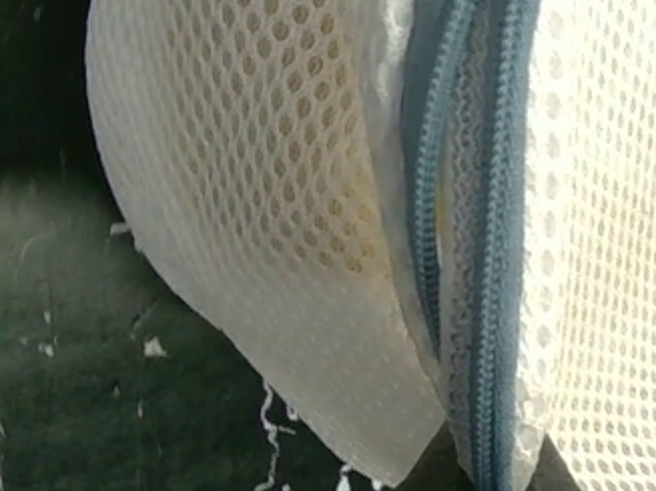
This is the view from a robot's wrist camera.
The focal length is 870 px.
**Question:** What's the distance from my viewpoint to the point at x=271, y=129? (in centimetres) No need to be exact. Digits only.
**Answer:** 14

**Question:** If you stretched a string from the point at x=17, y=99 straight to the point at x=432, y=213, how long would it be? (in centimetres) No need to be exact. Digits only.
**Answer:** 11

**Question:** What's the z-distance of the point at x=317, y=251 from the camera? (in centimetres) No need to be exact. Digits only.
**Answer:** 15

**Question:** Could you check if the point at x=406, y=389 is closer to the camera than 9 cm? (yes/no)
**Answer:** No

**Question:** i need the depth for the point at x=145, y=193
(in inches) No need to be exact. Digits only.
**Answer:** 7

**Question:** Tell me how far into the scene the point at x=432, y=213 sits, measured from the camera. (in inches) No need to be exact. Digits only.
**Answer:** 4

